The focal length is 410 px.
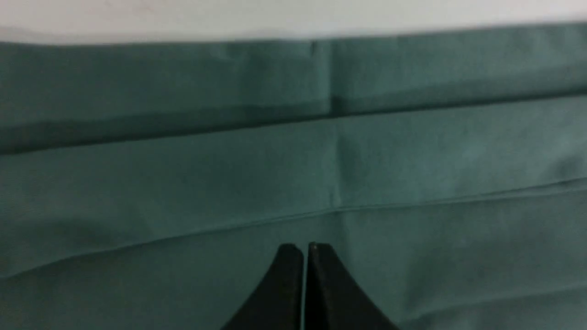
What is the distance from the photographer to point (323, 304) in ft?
0.271

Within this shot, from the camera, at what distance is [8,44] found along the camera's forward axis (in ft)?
0.513

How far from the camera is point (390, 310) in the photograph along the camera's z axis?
181mm

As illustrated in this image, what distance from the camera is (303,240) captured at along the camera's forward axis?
0.592 feet

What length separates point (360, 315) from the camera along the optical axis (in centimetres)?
7.8

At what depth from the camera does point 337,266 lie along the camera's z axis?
10.0cm
